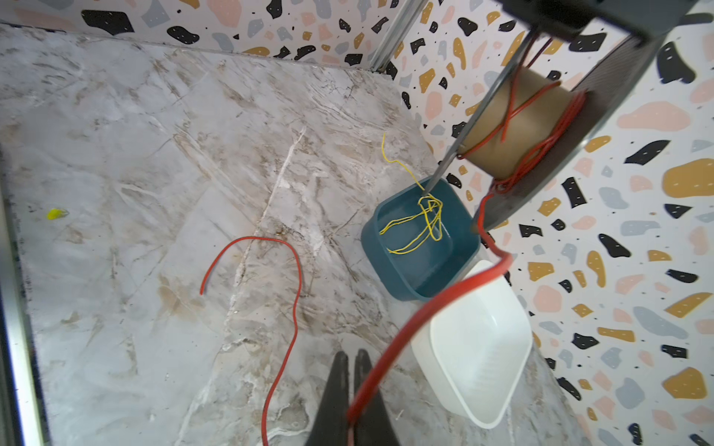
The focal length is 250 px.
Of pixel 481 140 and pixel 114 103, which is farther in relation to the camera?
pixel 114 103

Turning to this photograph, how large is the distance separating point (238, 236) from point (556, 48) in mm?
610

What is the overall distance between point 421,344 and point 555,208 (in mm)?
385

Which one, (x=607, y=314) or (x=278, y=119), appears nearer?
(x=278, y=119)

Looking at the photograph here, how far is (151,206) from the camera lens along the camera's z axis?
0.30 m

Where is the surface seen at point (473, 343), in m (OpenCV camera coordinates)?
(0.228, 0.214, 0.468)

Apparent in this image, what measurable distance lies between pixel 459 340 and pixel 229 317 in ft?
1.27

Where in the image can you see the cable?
[444,301]

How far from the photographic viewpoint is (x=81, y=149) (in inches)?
11.43

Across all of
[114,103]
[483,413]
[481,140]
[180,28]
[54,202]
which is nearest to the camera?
[481,140]

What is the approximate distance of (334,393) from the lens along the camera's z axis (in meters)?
0.07

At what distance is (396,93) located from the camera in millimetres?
681

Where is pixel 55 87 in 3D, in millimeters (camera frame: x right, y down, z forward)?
(-354, -150, 302)

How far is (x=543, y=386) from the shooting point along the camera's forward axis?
521 millimetres

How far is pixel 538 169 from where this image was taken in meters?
0.20

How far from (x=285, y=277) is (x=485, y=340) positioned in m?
0.40

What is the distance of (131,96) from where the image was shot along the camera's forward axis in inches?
13.42

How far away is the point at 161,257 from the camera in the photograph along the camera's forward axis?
0.945 feet
